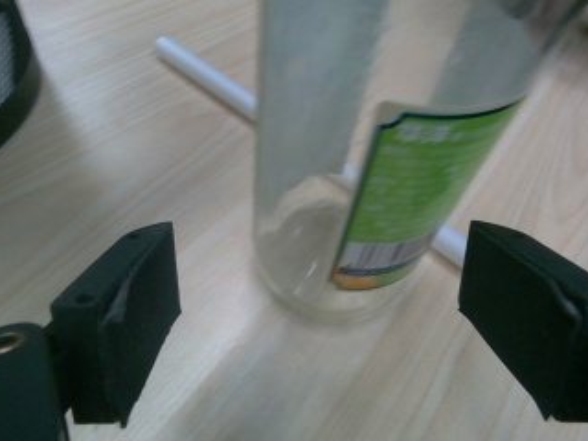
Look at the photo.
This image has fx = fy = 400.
**Question:** Distance from camera: which is greater, the straw at (204, 76) or the surface at (180, 293)?
**Answer:** straw at (204, 76)

**Question:** Work out how far the straw at (204, 76) is from the surface at (342, 419). Give it in millimeters.
**Answer:** 191

**Question:** Estimate the distance between the camera and the surface at (456, 230). Give it in millimeters.
**Answer:** 188

**Question:** From this vantage point, how far off is the surface at (353, 282) (millimeters)?
**Answer:** 133

